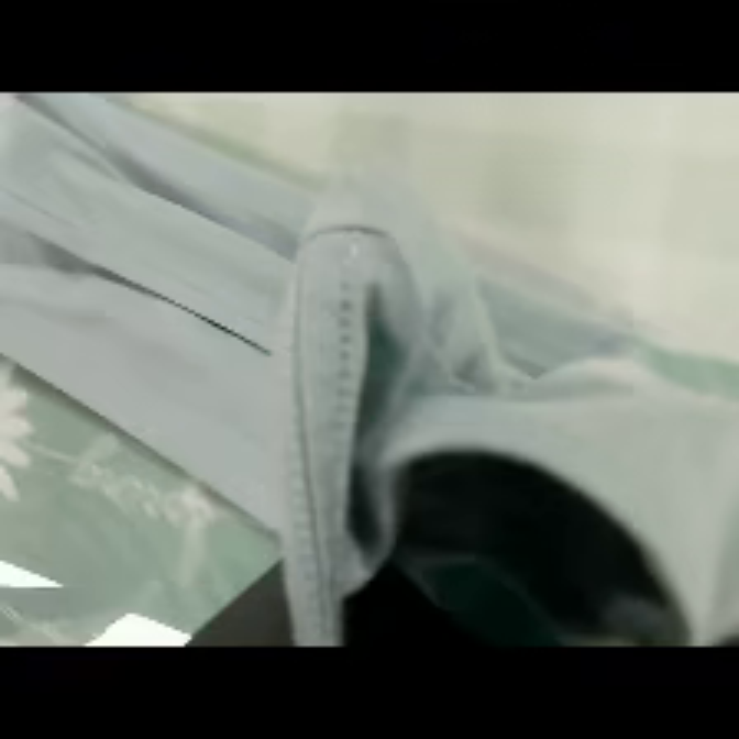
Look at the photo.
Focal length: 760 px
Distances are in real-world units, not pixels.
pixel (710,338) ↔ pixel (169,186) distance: 27.5 centimeters.
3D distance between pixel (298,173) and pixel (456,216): 8.9 centimeters.
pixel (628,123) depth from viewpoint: 33.0 centimeters.
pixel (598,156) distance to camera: 33.6 centimeters.
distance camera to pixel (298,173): 39.6 centimeters.
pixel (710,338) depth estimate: 32.8 centimeters.
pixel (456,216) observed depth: 36.5 centimeters.
